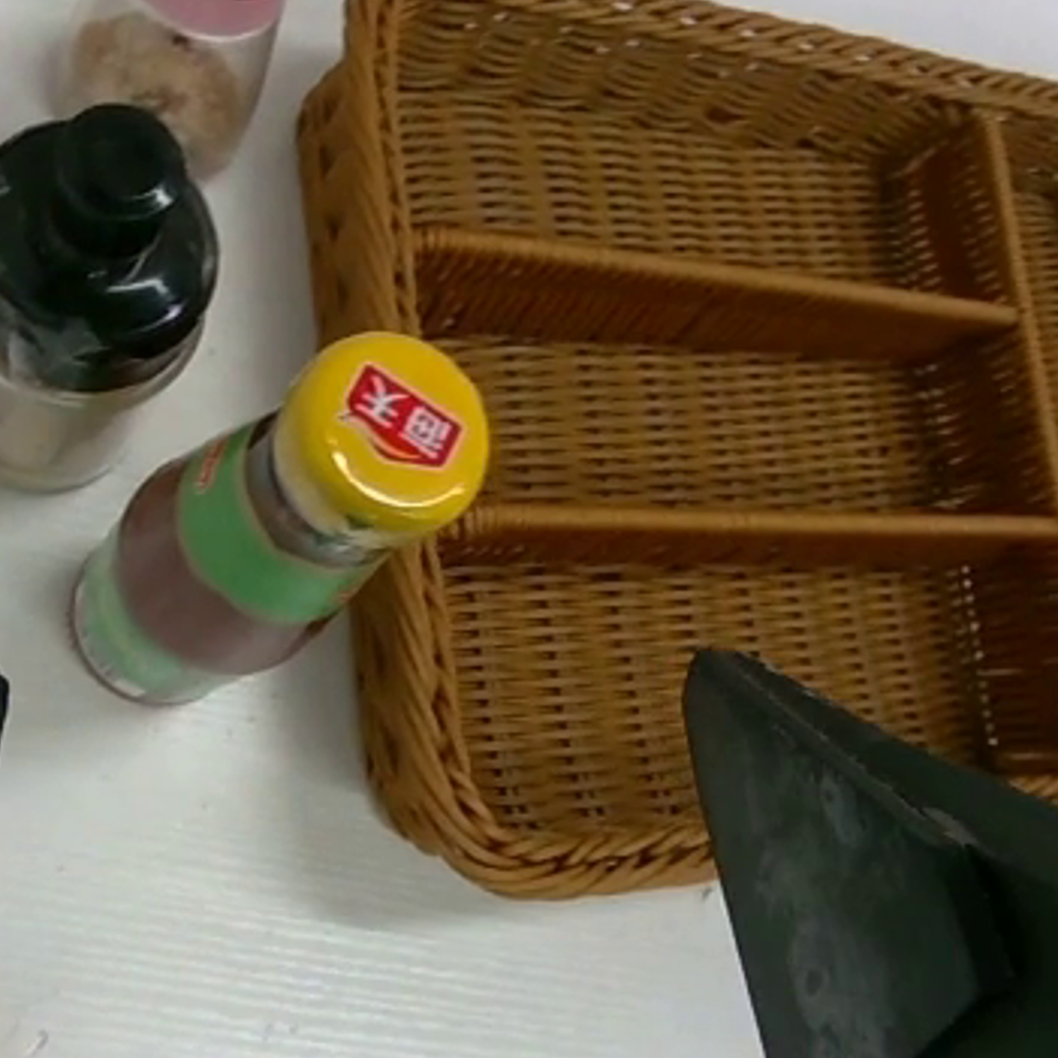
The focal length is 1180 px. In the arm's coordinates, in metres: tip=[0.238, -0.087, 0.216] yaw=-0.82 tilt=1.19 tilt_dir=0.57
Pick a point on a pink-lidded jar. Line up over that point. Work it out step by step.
Pink-lidded jar: pixel (173, 34)
Spot straight below the gripper: (70, 790)
Gap right in the image: about 0.001 m
Gap up in the image: about 0.196 m
Image right, in the arm's axes = (cos(yaw), sin(yaw)) = (cos(-0.82), sin(-0.82)) = (0.682, -0.731)
Image up, in the arm's axes = (-sin(yaw), cos(yaw)) = (0.731, 0.682)
Move = gap right * image right + gap up * image up = 0.001 * (0.682, -0.731) + 0.196 * (0.731, 0.682) = (0.144, 0.133) m
New position = tip + move = (0.238, -0.087) + (0.144, 0.133) = (0.382, 0.046) m
Length of the move = sqrt(0.144^2 + 0.133^2) = 0.196 m
Lined up before moving (within 0.02 m)? 0.196 >= 0.02, so no
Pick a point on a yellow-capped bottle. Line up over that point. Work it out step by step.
Yellow-capped bottle: pixel (248, 544)
Spot straight below the gripper: (70, 790)
Gap right in the image: about 0.004 m
Gap up in the image: about 0.033 m
Image right, in the arm's axes = (cos(yaw), sin(yaw)) = (cos(-0.82), sin(-0.82)) = (0.682, -0.731)
Image up, in the arm's axes = (-sin(yaw), cos(yaw)) = (0.731, 0.682)
Move = gap right * image right + gap up * image up = 0.004 * (0.682, -0.731) + 0.033 * (0.731, 0.682) = (0.027, 0.020) m
New position = tip + move = (0.238, -0.087) + (0.027, 0.020) = (0.265, -0.067) m
Length of the move = sqrt(0.027^2 + 0.020^2) = 0.034 m
Lined up before moving (within 0.02 m)? 0.034 >= 0.02, so no
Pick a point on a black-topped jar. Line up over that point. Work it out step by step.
Black-topped jar: pixel (79, 236)
Spot straight below the gripper: (70, 790)
Gap right in the image: about -0.025 m
Gap up in the image: about 0.102 m
Image right, in the arm's axes = (cos(yaw), sin(yaw)) = (cos(-0.82), sin(-0.82)) = (0.682, -0.731)
Image up, in the arm's axes = (-sin(yaw), cos(yaw)) = (0.731, 0.682)
Move = gap right * image right + gap up * image up = -0.025 * (0.682, -0.731) + 0.102 * (0.731, 0.682) = (0.058, 0.088) m
New position = tip + move = (0.238, -0.087) + (0.058, 0.088) = (0.296, 0.001) m
Length of the move = sqrt(0.058^2 + 0.088^2) = 0.105 m
Lined up before moving (within 0.02 m)? 0.105 >= 0.02, so no
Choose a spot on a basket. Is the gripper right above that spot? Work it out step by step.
Basket: pixel (842, 333)
Spot straight below the gripper: (70, 790)
Gap right in the image: about 0.266 m
Gap up in the image: about 0.172 m
Image right, in the arm's axes = (cos(yaw), sin(yaw)) = (cos(-0.82), sin(-0.82)) = (0.682, -0.731)
Image up, in the arm's axes = (-sin(yaw), cos(yaw)) = (0.731, 0.682)
Move = gap right * image right + gap up * image up = 0.266 * (0.682, -0.731) + 0.172 * (0.731, 0.682) = (0.307, -0.077) m
New position = tip + move = (0.238, -0.087) + (0.307, -0.077) = (0.545, -0.164) m
Length of the move = sqrt(0.307^2 + (-0.077)^2) = 0.317 m
Lined up (within 0.02 m)? 0.317 >= 0.02, so no
